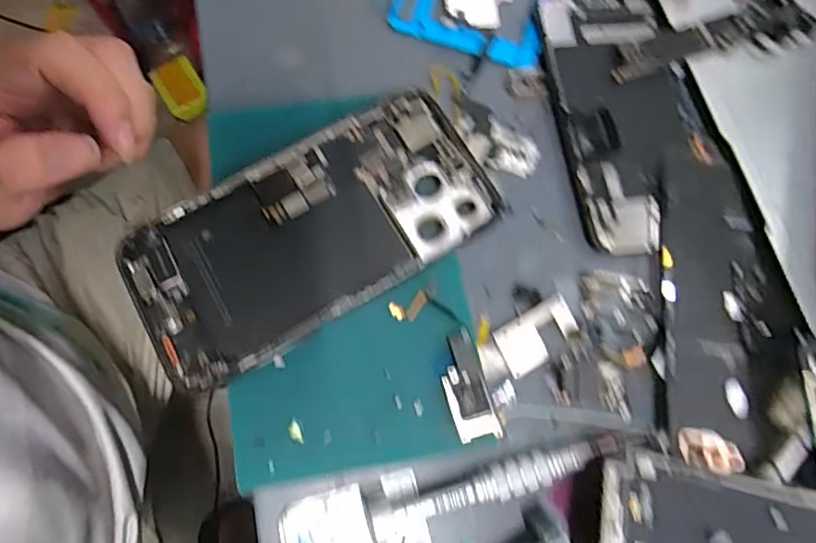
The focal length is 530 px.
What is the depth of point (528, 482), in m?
0.214
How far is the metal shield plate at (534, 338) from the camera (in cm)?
24.5
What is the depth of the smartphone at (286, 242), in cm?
23.7
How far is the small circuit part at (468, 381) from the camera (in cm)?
22.2
